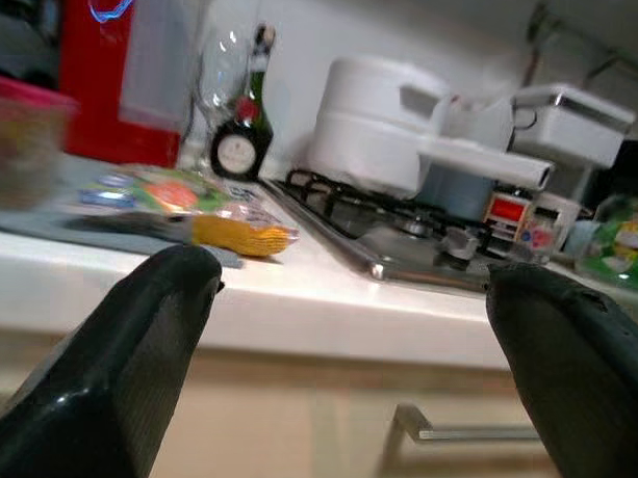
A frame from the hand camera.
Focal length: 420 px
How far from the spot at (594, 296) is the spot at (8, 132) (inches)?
10.5 in

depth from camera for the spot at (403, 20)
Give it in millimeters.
805 mm

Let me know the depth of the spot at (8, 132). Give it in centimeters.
21.9 cm

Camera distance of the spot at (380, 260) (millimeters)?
321 mm

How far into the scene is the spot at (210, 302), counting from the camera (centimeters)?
10.0 cm

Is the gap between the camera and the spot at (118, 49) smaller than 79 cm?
yes

